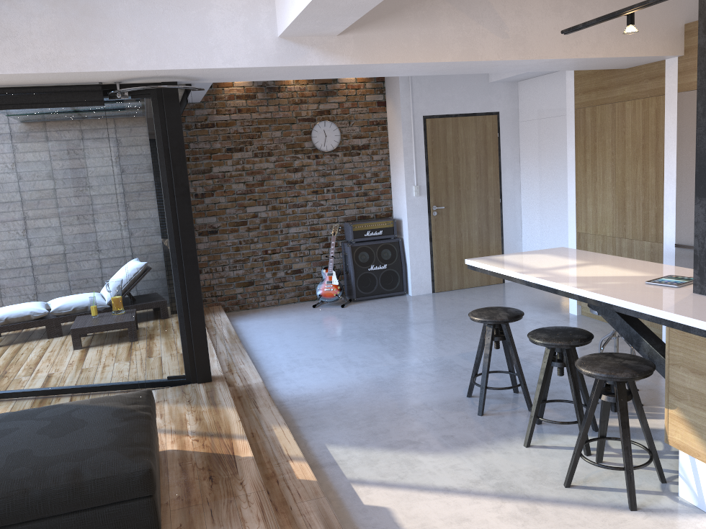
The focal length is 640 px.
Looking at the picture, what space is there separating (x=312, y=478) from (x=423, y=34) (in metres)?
2.79

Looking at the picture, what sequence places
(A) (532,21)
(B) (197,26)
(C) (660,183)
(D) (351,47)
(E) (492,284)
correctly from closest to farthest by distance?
(B) (197,26)
(D) (351,47)
(A) (532,21)
(C) (660,183)
(E) (492,284)

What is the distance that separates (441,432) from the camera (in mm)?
3867

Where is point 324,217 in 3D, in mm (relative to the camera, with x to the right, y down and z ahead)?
(-346, -569, 7781)

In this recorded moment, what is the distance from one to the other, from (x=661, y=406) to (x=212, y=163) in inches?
207

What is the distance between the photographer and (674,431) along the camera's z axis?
2.84 meters

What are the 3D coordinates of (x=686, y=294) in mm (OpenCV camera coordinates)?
(1618, 144, 3094)

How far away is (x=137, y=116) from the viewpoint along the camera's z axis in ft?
13.9

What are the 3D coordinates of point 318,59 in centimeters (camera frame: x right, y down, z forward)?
(-21, -126, 393)

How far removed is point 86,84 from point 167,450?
7.58ft

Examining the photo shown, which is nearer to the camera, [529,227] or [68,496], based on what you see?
[68,496]

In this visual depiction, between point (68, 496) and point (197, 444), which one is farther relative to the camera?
point (197, 444)

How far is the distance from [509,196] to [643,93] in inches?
115

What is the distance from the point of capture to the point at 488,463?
11.2ft

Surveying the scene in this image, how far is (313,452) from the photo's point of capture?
372 cm

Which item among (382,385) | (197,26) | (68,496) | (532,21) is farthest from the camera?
(382,385)

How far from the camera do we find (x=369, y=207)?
7.94 m

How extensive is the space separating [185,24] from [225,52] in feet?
0.87

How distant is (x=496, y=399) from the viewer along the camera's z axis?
431cm

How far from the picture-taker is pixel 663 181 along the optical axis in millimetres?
5054

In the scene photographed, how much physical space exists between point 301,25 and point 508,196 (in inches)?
195

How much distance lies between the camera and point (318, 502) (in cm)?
297

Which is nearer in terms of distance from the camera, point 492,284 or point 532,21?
point 532,21
